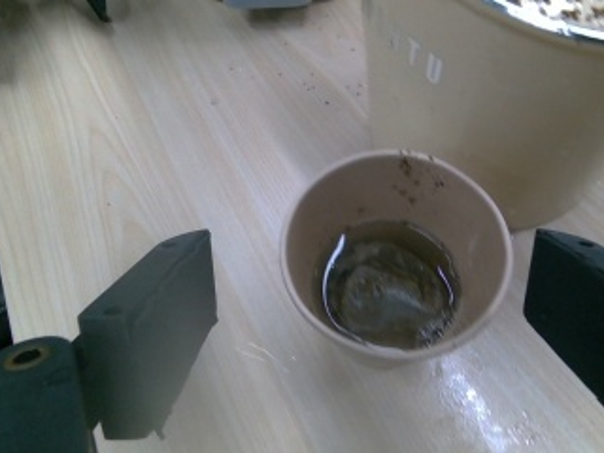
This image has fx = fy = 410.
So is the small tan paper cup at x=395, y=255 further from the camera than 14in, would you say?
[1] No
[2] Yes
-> [1] No
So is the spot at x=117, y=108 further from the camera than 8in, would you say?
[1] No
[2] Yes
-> [2] Yes
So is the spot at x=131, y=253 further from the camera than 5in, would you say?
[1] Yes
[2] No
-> [1] Yes
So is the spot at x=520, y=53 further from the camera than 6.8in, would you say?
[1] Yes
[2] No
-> [2] No
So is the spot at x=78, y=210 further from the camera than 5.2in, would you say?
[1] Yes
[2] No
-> [1] Yes
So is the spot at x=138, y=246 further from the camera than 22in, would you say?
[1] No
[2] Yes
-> [1] No
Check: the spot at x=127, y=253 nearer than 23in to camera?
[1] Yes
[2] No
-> [1] Yes
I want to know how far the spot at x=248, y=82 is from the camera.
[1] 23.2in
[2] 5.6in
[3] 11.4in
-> [3] 11.4in
